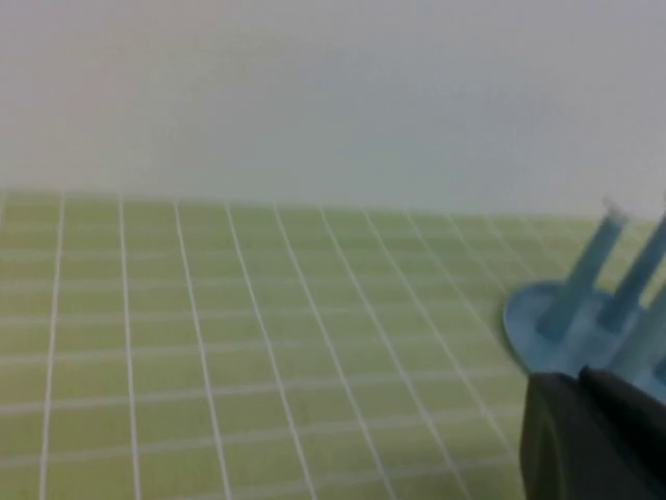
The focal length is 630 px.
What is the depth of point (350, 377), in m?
0.437
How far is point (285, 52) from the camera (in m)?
0.543
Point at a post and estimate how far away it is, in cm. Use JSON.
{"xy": [554, 325], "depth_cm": 52.5}
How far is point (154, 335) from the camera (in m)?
0.439
